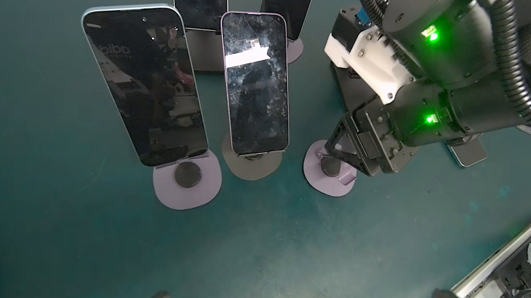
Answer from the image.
<question>how wide would u say the cracked phone at 252,32 is</question>
<answer>6.9 centimeters</answer>
<question>How far back from the lens is the lilac phone stand at 188,179?</question>
<answer>35.0 centimeters</answer>
<question>Length of the straight line joining the lilac phone stand at 188,179 and the cracked phone at 252,32?</question>
<answer>19.0 centimeters</answer>
